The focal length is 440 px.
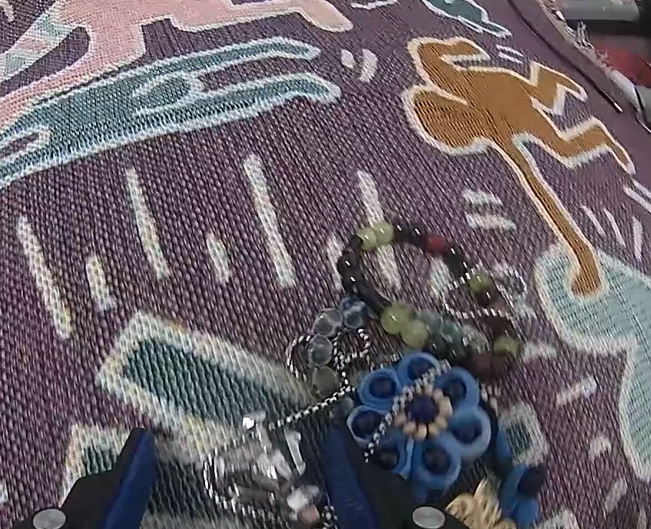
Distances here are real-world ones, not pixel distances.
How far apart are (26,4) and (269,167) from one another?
0.239 meters

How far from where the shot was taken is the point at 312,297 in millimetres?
150

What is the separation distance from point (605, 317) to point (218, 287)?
0.555 feet

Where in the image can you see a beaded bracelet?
(421, 290)

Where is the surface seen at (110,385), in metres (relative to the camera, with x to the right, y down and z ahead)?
(-0.066, 0.037, 0.121)

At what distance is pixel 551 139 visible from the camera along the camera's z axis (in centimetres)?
23.3

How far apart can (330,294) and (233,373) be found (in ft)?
0.141

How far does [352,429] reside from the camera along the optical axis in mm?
112

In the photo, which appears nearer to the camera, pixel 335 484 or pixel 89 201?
pixel 335 484

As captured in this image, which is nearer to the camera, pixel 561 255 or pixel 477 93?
pixel 561 255

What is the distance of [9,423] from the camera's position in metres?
0.106

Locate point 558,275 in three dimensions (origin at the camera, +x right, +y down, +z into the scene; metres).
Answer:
(0.105, 0.002, 0.178)

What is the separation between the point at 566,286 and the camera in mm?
176

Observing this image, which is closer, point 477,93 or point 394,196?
point 394,196

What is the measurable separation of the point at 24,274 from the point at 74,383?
4.9 centimetres

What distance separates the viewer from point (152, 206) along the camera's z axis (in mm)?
159

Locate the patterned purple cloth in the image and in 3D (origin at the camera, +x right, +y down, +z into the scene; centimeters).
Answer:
(169, 232), at (-5.6, -1.2, 15.4)

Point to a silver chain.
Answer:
(262, 473)

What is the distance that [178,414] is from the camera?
0.120m

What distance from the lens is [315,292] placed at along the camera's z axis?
151 mm
